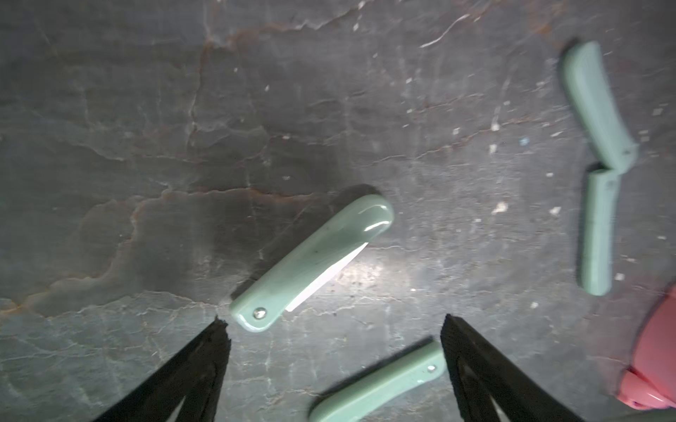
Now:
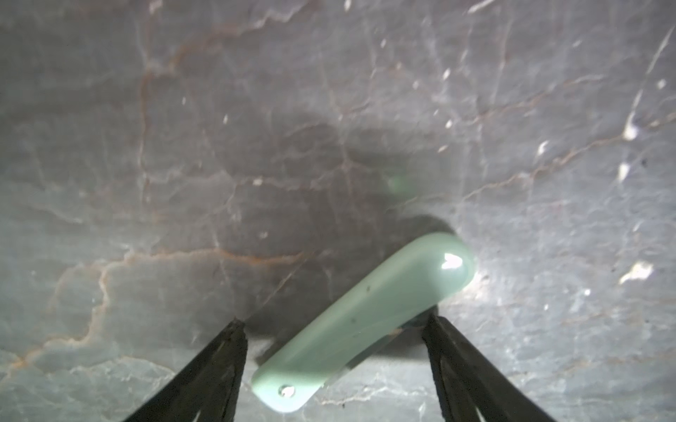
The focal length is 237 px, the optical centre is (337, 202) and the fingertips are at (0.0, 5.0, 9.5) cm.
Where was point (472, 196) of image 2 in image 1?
[420, 157]
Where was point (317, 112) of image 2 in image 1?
[332, 92]
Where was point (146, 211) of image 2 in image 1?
[189, 154]
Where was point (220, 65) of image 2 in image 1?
[267, 49]
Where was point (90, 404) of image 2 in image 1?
[96, 345]
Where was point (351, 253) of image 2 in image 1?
[347, 193]
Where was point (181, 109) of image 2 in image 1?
[233, 76]
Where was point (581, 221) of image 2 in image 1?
[474, 176]
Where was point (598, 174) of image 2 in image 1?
[481, 149]
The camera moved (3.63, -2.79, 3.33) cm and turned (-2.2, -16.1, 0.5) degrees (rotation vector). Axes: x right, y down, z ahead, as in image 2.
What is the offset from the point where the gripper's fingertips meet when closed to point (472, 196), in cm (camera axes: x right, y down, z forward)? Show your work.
In image 1: (420, 157)
Lens distortion: small, but non-square pixels can throw off triangulation
Estimated depth ≈ 8.4 cm
Right of the camera = (x - centre x) · depth / focal length = (472 - 337) · 8.4 / 237 = 4.8 cm
Down from the camera = (y - centre y) · depth / focal length = (196 - 202) · 8.4 / 237 = -0.2 cm
From the fingertips = (right, down, depth) - fingertips = (4.8, -0.2, 8.4) - (0.0, 5.0, 9.5) = (4.8, -5.2, -1.1) cm
Would the fingertips close on that exact spot? no
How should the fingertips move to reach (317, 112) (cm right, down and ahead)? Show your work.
In image 1: (332, 92)
Lens distortion: small
With the camera's turn undone = (332, 92) rotated by (2.2, 16.1, -0.5) degrees = (400, 76)
Disparity in x = 400 - 317 = 83 px
Pixels from centre = 400 - 337 = 63 px
Depth = (focal length · move right - pixels from centre · move ahead) / disparity = (237 · 3.63 - 63 · 3.33) / 83 = (860.31 - 209.79) / 83 = 650.52 / 83 = 7.8 cm
Right of the camera ≈ -0.7 cm
Down from the camera ≈ -2.8 cm
From the fingertips = (right, down, depth) - fingertips = (-0.7, -2.8, 7.8) - (0.0, 5.0, 9.5) = (-0.7, -7.8, -1.7) cm
Would the fingertips close on that exact spot? no
